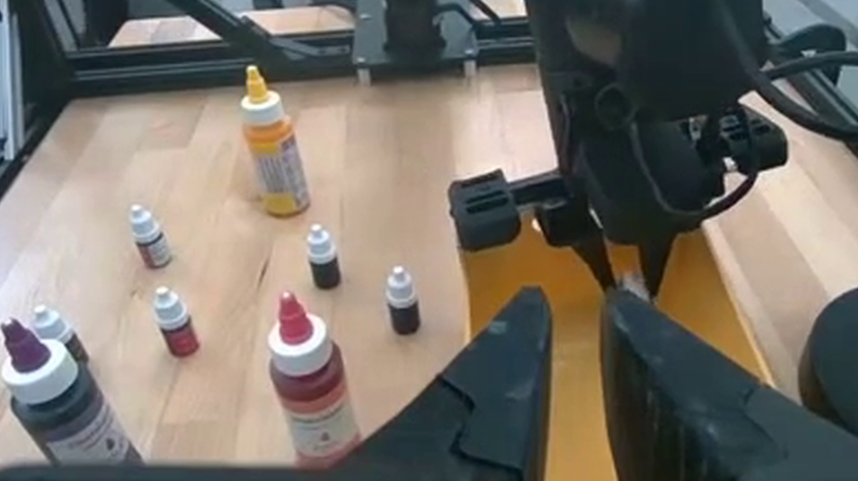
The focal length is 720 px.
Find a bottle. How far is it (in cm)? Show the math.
Location: (271, 140)
Edges: (251, 67), (291, 214)
Size in the image = √((291 − 251)² + (214 − 67)²) = 152 px
Actual size ≈ 11.5 cm
Depth = focal length × actual size ÷ size in the image = 720 × 11.5 ÷ 152 = 54.5 cm
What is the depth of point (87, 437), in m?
0.346
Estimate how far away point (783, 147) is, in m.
0.380
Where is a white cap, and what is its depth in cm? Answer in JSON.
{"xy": [400, 282], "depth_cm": 44.5}
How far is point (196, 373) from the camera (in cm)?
43.9
